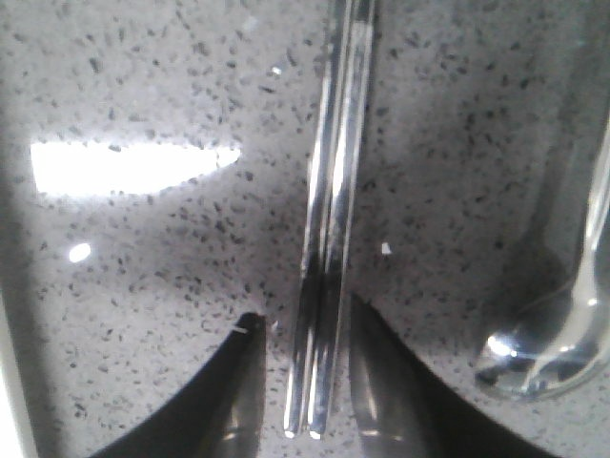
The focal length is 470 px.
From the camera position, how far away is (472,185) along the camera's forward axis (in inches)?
4.76

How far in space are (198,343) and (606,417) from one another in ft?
0.419

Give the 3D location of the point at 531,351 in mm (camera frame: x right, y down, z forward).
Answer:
(66, 38, 136)

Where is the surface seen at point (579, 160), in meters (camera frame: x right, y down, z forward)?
(0.070, -0.014, 0.119)

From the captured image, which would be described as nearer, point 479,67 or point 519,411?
point 479,67

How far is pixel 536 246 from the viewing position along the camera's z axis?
0.127 metres

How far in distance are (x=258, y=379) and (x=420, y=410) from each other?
0.128 ft

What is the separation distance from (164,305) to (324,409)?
0.188 ft

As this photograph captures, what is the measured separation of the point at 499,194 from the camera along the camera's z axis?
0.122m

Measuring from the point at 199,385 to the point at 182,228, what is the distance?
0.052m

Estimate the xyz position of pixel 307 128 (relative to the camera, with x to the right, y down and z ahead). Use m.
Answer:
(0.001, -0.022, 0.115)

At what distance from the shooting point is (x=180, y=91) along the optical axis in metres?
0.112

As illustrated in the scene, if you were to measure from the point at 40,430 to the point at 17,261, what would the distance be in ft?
0.183

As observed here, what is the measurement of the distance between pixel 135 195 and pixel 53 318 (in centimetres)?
4.4

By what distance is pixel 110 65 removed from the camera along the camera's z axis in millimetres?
110

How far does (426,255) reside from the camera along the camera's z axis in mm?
127

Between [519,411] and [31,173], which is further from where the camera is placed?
[519,411]

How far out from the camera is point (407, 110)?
114mm

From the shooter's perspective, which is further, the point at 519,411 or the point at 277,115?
the point at 519,411

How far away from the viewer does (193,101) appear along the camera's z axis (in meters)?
0.113

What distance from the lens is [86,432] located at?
0.472 feet
